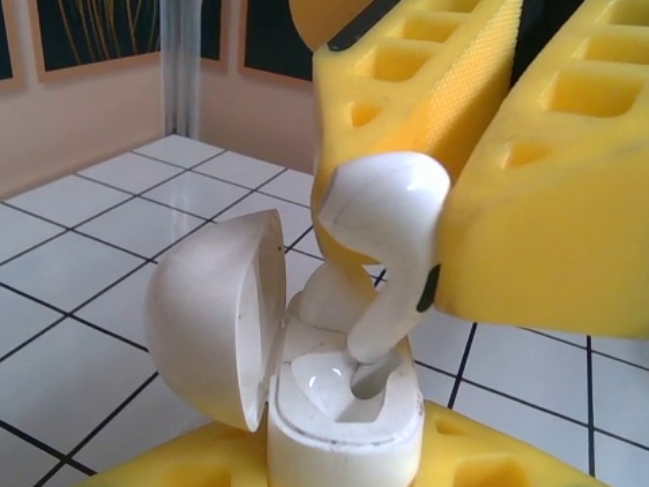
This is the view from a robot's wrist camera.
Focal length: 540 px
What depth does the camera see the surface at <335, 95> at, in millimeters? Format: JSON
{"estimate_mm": 80}
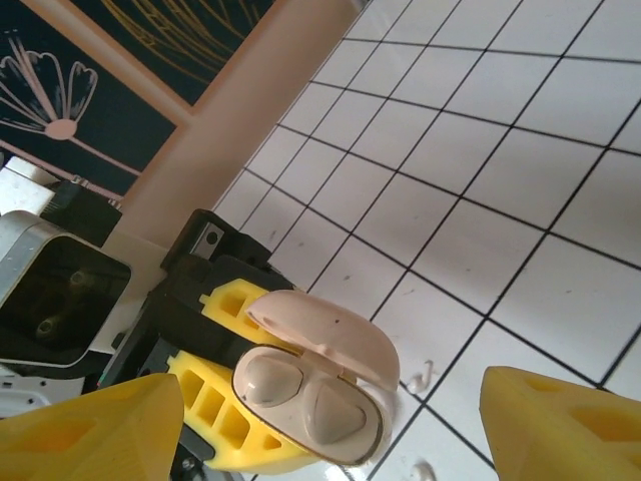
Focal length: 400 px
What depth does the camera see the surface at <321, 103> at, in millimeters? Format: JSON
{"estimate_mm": 677}
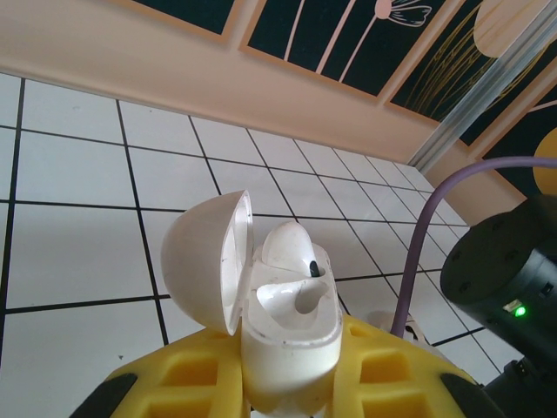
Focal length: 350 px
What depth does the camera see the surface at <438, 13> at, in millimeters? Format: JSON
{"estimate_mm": 604}
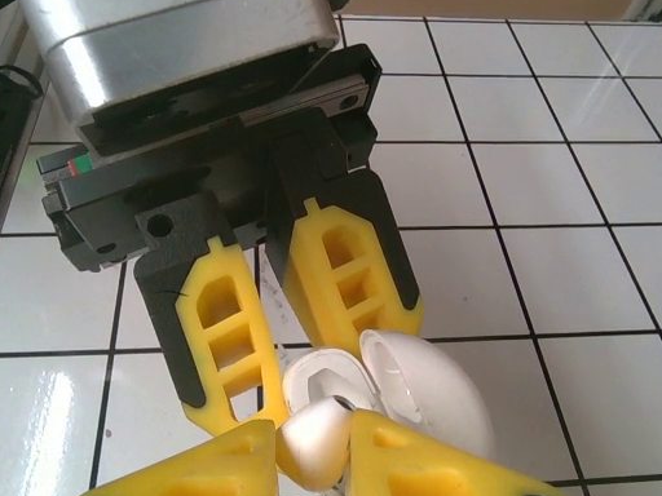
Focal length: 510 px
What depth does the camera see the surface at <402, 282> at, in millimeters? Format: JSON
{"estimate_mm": 135}
